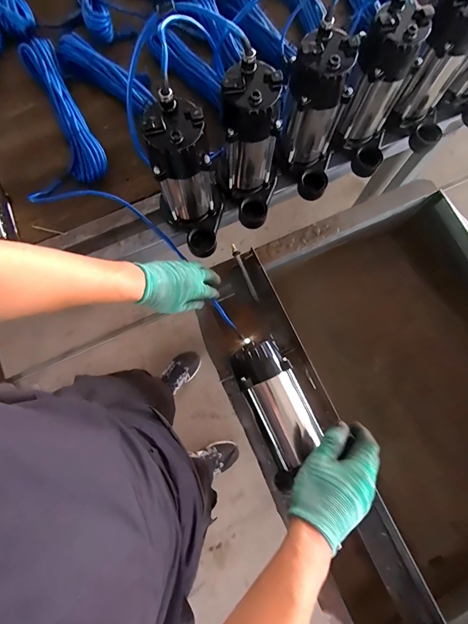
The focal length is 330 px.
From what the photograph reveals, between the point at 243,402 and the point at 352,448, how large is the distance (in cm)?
23.0

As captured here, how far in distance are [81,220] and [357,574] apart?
987 mm

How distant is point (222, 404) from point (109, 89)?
1.145 meters

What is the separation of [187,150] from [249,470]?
1239 millimetres

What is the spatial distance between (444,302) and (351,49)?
0.538 m

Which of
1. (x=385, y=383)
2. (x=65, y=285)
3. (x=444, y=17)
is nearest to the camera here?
(x=65, y=285)

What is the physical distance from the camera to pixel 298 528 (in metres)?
0.355

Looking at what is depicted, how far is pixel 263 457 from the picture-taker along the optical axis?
58.2 cm

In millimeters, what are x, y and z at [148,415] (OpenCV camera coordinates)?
(-134, 161, 511)

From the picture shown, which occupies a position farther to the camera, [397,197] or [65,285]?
[397,197]

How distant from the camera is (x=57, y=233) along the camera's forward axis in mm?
668

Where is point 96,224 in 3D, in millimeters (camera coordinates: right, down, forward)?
(-282, -180, 674)

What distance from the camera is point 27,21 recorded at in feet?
2.459

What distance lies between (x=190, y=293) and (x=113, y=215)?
0.943 feet

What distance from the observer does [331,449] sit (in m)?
0.404

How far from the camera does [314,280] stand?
2.838ft

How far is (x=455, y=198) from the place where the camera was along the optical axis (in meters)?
1.565

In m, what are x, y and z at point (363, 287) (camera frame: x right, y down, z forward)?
(0.330, -0.061, 0.830)

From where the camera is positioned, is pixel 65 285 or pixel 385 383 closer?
pixel 65 285

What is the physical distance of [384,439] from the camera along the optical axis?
70.1 centimetres

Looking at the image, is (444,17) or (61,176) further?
(61,176)

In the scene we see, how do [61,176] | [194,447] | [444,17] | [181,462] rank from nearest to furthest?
[181,462] → [444,17] → [61,176] → [194,447]

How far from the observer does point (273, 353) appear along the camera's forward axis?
0.520 m
